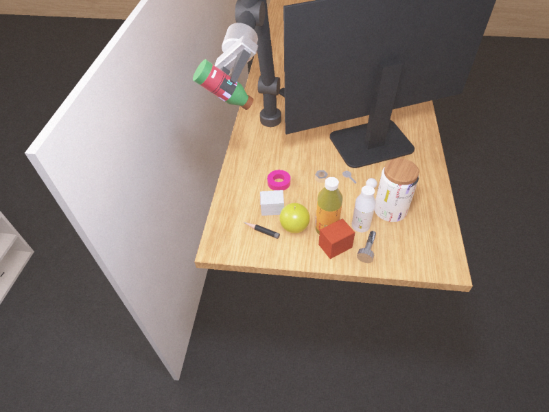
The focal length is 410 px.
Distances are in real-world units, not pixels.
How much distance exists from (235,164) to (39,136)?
1.784 ft

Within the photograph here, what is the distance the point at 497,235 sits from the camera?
2154mm

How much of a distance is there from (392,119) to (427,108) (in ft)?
0.462

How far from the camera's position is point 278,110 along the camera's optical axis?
1319 mm

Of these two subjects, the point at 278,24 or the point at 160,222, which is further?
the point at 278,24

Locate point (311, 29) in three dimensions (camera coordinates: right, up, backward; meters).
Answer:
(0.083, 0.394, -0.913)

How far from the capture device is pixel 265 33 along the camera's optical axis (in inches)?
41.42

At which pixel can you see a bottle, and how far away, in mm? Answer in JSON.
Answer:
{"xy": [222, 85], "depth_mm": 838}

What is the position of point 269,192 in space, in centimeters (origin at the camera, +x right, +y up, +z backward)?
(-1.3, 3.5, -107.1)

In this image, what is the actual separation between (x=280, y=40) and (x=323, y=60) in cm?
78.3

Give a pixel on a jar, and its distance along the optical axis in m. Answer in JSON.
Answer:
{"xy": [396, 189], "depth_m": 0.962}

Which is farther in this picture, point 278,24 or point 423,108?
point 278,24

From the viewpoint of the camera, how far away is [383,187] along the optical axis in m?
0.986

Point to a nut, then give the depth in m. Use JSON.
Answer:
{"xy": [321, 174], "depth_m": 1.166}

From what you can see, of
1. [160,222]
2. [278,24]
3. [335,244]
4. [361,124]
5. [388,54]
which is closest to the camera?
[335,244]

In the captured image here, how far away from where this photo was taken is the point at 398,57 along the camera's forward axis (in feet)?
3.426

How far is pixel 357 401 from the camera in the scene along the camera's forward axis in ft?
5.408

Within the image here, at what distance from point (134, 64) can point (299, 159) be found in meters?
0.530

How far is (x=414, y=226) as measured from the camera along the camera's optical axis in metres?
1.045

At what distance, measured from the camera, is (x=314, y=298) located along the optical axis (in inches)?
76.80
